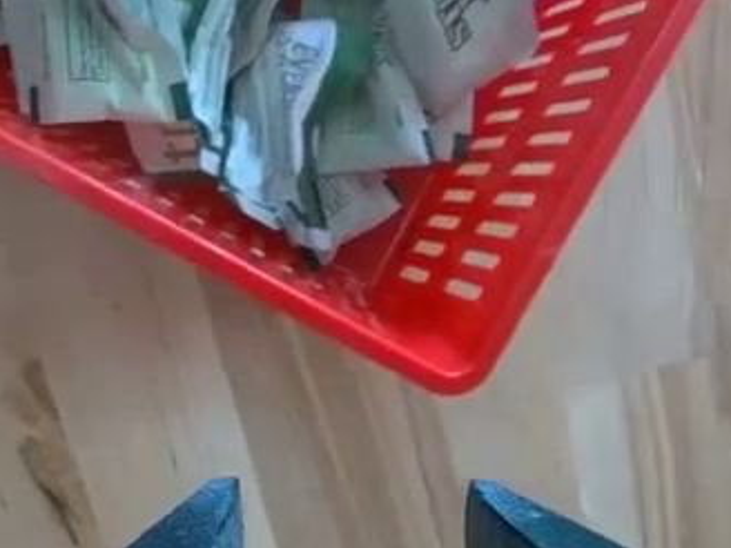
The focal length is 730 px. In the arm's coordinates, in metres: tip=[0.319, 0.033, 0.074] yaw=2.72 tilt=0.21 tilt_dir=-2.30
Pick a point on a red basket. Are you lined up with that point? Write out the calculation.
Red basket: pixel (420, 299)
Going straight down, the gripper lands at: (313, 401)
Offset right in the image: about 0.021 m
Offset up in the image: about 0.028 m
Image right, in the arm's axes = (cos(yaw), sin(yaw)) = (cos(2.72), sin(2.72)) = (-0.912, 0.409)
Image up, in the arm's axes = (-sin(yaw), cos(yaw)) = (-0.409, -0.912)
Move = offset right * image right + offset up * image up = 0.021 * (-0.912, 0.409) + 0.028 * (-0.409, -0.912) = (-0.031, -0.017) m
Target = tip + move = (0.319, 0.033) + (-0.031, -0.017) = (0.288, 0.016) m
Length of the move = sqrt((-0.031)^2 + (-0.017)^2) = 0.035 m
Lined up (within 0.02 m)? 0.035 >= 0.02, so no
